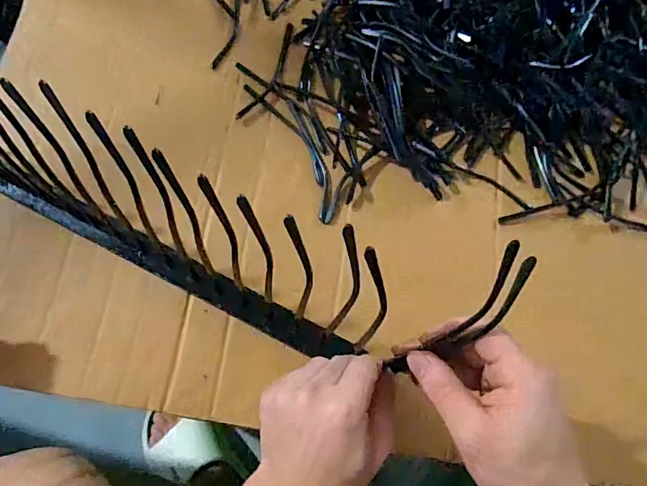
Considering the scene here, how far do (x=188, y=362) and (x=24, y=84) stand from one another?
0.303 metres

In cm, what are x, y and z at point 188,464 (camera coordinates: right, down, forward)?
(-18.2, 29.7, 63.0)

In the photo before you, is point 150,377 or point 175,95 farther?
point 175,95

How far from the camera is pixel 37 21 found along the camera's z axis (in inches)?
18.50

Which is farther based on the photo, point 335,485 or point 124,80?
point 124,80

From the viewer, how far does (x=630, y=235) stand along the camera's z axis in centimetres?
44.2

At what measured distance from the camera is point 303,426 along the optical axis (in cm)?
30.0

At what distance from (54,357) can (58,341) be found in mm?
13

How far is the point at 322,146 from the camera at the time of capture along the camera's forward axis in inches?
17.96

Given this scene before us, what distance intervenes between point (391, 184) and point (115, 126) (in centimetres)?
26.3

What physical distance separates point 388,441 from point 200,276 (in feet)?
0.648

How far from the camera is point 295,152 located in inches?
17.93

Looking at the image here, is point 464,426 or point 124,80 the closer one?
point 464,426

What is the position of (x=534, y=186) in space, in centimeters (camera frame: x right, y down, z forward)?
(19.4, -5.2, 45.3)

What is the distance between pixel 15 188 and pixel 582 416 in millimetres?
512

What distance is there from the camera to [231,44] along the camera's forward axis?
0.488 metres

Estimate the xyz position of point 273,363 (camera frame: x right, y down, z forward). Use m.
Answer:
(-0.042, 0.100, 0.397)

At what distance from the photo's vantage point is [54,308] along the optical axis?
39.5 centimetres

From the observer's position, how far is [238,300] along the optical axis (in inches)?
15.86

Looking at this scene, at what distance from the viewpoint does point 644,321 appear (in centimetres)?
42.0

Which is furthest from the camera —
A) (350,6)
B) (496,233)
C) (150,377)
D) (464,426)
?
(350,6)

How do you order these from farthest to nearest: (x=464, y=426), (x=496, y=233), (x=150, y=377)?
(x=496, y=233) → (x=150, y=377) → (x=464, y=426)

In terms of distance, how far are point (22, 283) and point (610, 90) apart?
0.558 metres
